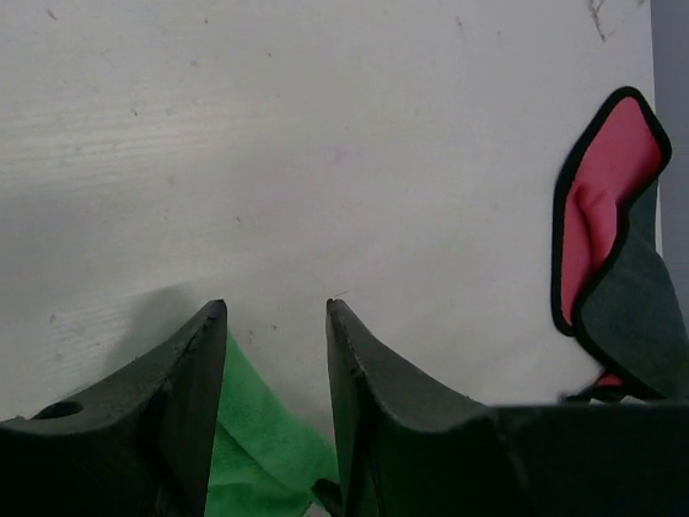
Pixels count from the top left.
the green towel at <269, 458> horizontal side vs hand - left
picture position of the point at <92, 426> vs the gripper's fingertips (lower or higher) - lower
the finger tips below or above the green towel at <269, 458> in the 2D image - above
